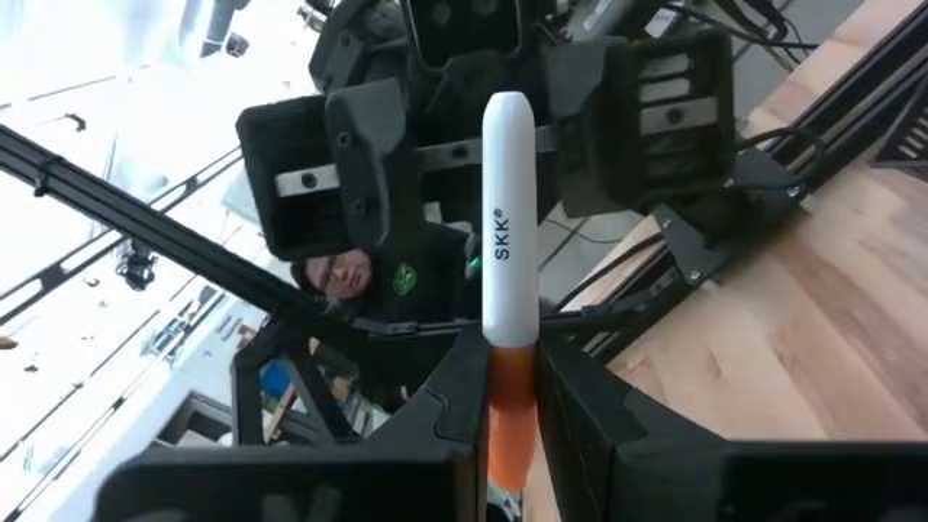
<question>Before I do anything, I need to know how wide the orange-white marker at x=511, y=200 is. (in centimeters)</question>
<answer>1.1 cm</answer>
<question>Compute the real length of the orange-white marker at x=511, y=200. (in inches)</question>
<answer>3.3 in</answer>
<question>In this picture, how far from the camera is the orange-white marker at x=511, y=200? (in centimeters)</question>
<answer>9.7 cm</answer>
